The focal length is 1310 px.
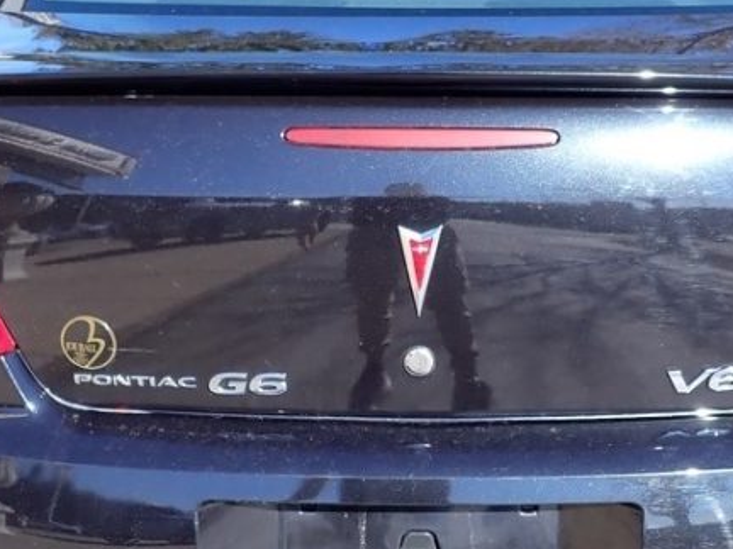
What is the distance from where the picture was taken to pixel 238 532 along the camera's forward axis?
6.06ft

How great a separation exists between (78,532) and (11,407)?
0.21m

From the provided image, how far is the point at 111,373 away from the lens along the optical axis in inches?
74.2

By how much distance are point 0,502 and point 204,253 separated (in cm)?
46

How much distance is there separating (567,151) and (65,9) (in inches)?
40.0

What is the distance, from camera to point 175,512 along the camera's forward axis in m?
1.83

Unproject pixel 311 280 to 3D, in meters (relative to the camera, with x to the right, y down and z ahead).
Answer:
(-0.08, 0.01, 1.83)

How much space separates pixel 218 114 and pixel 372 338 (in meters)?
0.38

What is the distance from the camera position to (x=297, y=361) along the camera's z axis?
186 cm

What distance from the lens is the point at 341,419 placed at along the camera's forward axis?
6.14ft

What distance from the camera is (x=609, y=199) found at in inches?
70.9

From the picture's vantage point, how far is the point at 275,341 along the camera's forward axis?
1858 mm

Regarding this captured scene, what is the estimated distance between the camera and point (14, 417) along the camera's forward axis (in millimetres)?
1893

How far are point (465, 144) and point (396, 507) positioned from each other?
51 cm

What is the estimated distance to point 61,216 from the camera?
184 cm

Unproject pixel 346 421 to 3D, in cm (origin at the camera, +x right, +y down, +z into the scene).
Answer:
(-3, 21, 187)

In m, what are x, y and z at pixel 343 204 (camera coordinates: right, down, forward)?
(-0.03, -0.10, 1.79)

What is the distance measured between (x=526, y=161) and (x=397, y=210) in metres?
0.19
